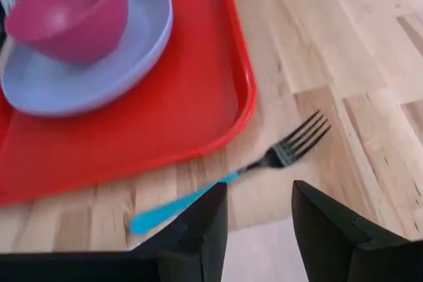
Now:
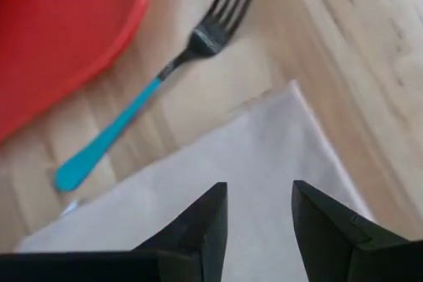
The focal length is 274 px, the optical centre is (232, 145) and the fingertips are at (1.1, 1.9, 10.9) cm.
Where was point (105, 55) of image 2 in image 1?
[201, 149]
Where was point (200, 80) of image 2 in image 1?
[266, 183]
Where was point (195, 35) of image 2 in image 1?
[272, 150]
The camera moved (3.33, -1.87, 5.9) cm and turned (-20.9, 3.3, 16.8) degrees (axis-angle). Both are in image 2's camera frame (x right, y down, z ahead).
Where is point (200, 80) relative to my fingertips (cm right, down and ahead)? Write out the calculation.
Match in image 1: (266, 183)
Lens distortion: small
Without the rotation = (266, 183) rotated by (20.9, -3.3, -16.8) degrees = (245, 74)
Parallax in x = 245 − 200 = 45 px
Pixels from centre = 245 − 232 = 13 px
Depth = (focal length × move right − pixels from centre × move ahead) / parallax = (274 × 3.33 − 13 × 5.9) / 45 = (912.42 − 76.7) / 45 = 835.72 / 45 = 18.6 cm
Right of the camera = (x − centre x) × depth / focal length = (200 − 232) × 18.6 / 274 = -2.2 cm
Down from the camera = (y − centre y) × depth / focal length = (80 − 145) × 18.6 / 274 = -4.4 cm
Offset = (right, down, depth) − fingertips = (-2.2, -4.4, 18.6) − (1.1, 1.9, 10.9) = (-3.3, -6.3, 7.7) cm
Between the fingers? no
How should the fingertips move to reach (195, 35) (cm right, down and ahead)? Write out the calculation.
Match in image 1: (272, 150)
Lens distortion: small
Without the rotation = (272, 150) rotated by (20.9, -3.3, -16.8) degrees = (243, 37)
Parallax in x = 243 − 195 = 48 px
Pixels from centre = 243 − 232 = 11 px
Depth = (focal length × move right − pixels from centre × move ahead) / parallax = (274 × 3.33 − 11 × 5.9) / 48 = (912.42 − 64.9) / 48 = 847.52 / 48 = 17.7 cm
Right of the camera = (x − centre x) × depth / focal length = (195 − 232) × 17.7 / 274 = -2.4 cm
Down from the camera = (y − centre y) × depth / focal length = (35 − 145) × 17.7 / 274 = -7.1 cm
Offset = (right, down, depth) − fingertips = (-2.4, -7.1, 17.7) − (1.1, 1.9, 10.9) = (-3.5, -9.0, 6.8) cm
Between the fingers? no
